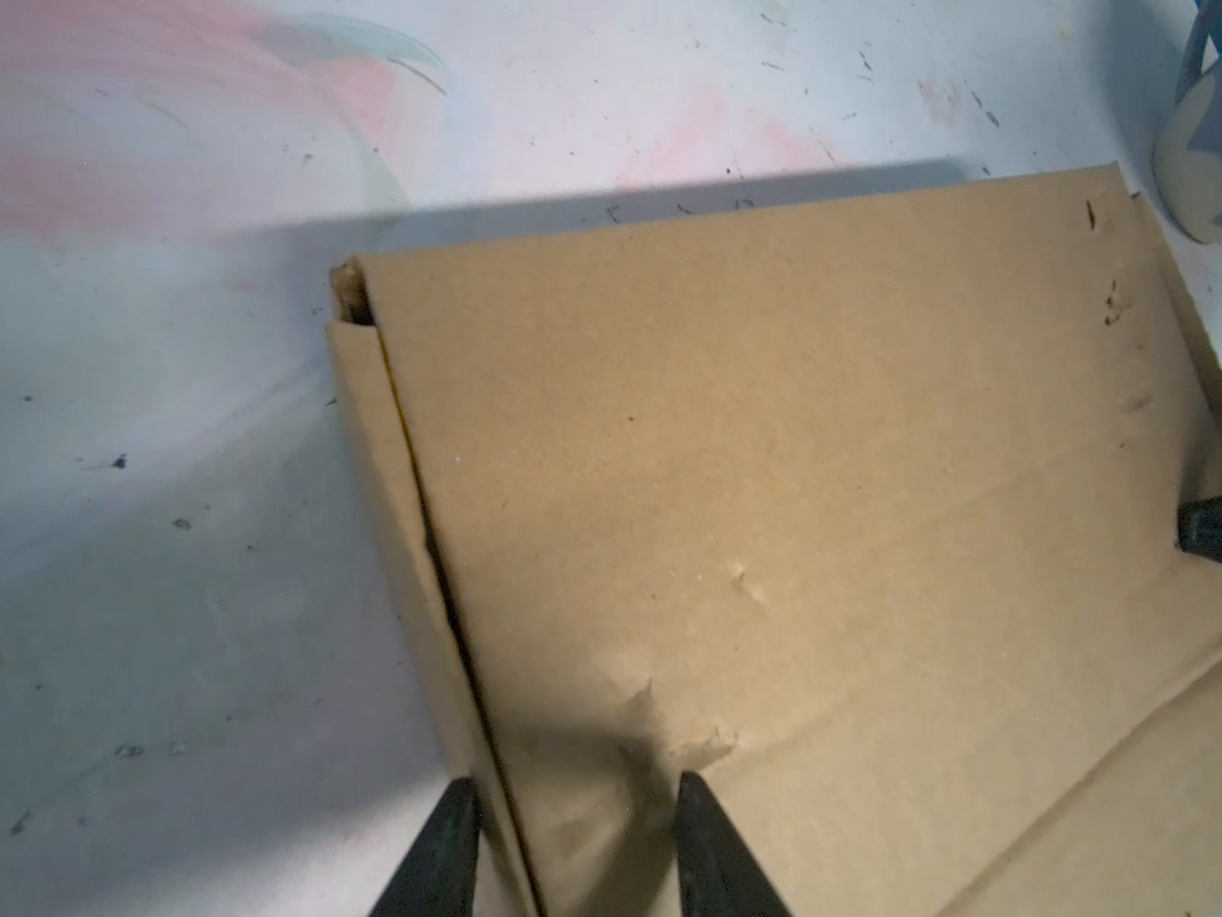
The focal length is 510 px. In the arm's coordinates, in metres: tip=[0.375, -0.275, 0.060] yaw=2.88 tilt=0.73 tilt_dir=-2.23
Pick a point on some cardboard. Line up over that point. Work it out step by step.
Cardboard: pixel (777, 469)
Spot straight below the gripper: (562, 794)
Gap right in the picture ≈ 0.053 m
Gap up in the picture ≈ 0.061 m
Picture right, in the arm's axes = (cos(yaw), sin(yaw)) = (cos(2.88), sin(2.88)) = (-0.966, 0.259)
Picture up, in the arm's axes = (-sin(yaw), cos(yaw)) = (-0.259, -0.966)
Move = gap right × picture right + gap up × picture up = 0.053 × (-0.966, 0.259) + 0.061 × (-0.259, -0.966) = (-0.067, -0.045) m
New position = tip + move = (0.375, -0.275) + (-0.067, -0.045) = (0.308, -0.320) m
Length of the move = √((-0.067)² + (-0.045)²) = 0.081 m
Lined up to begin with (within 0.02 m)? 0.081 ≥ 0.02, so no
